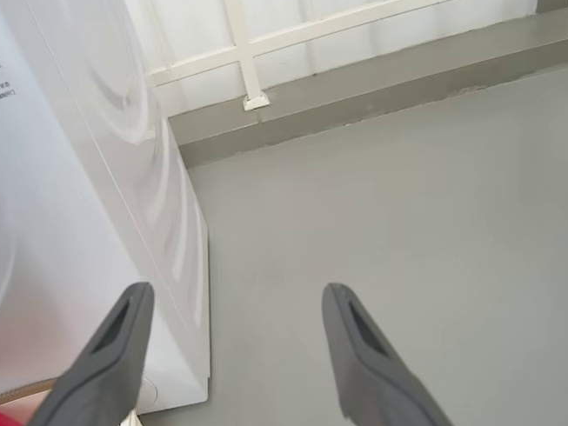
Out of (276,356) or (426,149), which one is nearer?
(276,356)

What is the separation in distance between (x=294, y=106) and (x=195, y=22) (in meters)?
0.348

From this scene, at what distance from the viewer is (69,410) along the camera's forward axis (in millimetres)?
64

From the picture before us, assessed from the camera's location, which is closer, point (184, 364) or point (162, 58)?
point (184, 364)

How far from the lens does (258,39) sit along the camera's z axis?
1.121 m

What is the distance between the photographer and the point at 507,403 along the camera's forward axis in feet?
1.656

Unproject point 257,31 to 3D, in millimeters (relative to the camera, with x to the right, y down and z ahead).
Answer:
(-76, -500, 1184)

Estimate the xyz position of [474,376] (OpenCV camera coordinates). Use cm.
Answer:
(22.7, 19.8, 53.7)

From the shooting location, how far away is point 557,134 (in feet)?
3.017

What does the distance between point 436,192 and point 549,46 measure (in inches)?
22.26

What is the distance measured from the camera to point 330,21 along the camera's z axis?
3.815 feet

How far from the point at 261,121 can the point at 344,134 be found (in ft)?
0.704

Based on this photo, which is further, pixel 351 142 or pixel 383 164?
pixel 351 142

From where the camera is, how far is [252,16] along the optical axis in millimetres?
1161

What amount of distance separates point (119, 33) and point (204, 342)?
1.503ft

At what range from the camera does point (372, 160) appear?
994mm

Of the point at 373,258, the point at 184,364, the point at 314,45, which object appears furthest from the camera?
the point at 314,45

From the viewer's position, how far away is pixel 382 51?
4.365ft

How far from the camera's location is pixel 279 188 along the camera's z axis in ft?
3.227

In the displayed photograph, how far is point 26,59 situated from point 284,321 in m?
0.503

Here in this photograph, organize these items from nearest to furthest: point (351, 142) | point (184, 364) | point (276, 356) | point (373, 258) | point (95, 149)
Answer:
point (95, 149) → point (184, 364) → point (276, 356) → point (373, 258) → point (351, 142)

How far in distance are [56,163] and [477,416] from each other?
0.514 metres

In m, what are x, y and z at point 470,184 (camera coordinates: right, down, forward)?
(0.343, -0.052, 0.849)
